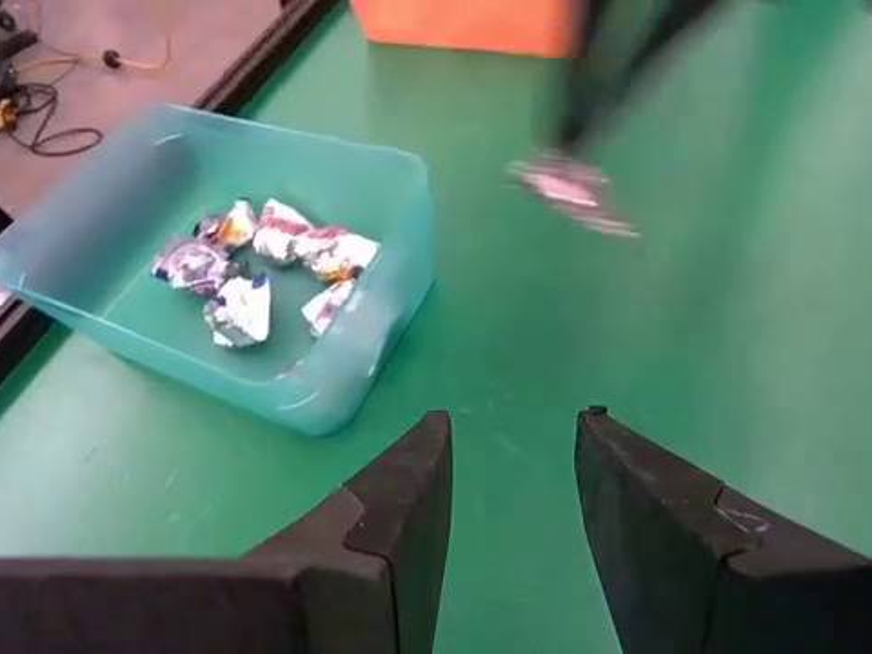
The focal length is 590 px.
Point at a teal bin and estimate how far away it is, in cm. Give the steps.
Location: (111, 218)
Edge pixels: (73, 173), (410, 317)
Apparent size = sqrt((410 - 73)^2 + (317 - 173)^2) = 366 px
True size: about 18.9 cm
Distance = focal length * true size / apparent size = 590 * 18.9 / 366 = 30.5 cm
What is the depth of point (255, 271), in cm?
32.3
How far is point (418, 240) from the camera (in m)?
0.269
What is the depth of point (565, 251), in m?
0.305
